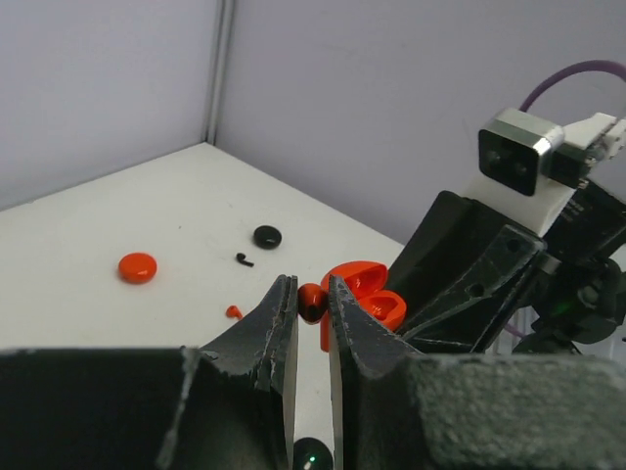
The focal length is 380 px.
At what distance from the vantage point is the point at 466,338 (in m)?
0.239

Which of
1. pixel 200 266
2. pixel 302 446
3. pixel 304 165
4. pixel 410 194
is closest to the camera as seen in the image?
pixel 302 446

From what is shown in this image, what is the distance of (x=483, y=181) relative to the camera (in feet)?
0.823

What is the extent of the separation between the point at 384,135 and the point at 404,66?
127 millimetres

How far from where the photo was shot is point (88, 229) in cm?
56.9

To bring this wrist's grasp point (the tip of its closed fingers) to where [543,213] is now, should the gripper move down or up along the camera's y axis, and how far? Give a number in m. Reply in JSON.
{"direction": "up", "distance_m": 0.033}

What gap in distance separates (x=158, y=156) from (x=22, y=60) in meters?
0.318

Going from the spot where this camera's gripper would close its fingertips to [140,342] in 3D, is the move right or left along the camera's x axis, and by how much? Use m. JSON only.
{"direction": "left", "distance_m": 0.204}

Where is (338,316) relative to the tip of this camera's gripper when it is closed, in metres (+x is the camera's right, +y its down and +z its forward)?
(0.007, 0.002, -0.049)

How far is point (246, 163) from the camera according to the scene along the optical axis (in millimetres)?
915

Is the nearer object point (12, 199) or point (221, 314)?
point (221, 314)

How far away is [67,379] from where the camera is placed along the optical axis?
0.033 metres

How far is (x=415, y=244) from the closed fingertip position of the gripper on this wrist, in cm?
12.1

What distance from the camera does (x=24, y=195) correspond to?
0.587 meters

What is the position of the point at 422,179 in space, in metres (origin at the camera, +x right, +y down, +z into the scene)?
(0.212, -0.115, 0.747)

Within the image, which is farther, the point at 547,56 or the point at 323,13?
the point at 323,13

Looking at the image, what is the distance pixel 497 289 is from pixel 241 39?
77.1 cm

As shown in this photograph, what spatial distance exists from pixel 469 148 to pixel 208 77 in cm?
56.3

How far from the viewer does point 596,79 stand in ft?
1.874

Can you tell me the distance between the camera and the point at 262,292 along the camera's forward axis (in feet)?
1.858

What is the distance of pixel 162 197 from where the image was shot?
681mm

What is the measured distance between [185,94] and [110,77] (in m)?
0.188

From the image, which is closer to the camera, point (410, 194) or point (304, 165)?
point (410, 194)

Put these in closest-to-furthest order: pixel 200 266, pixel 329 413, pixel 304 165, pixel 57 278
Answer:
pixel 329 413 < pixel 57 278 < pixel 200 266 < pixel 304 165

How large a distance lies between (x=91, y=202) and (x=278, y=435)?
0.656 meters

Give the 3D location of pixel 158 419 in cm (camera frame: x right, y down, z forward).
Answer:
(-1.2, 1.5, 3.1)

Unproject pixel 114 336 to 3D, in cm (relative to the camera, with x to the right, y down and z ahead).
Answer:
(-23.2, 11.4, 44.5)
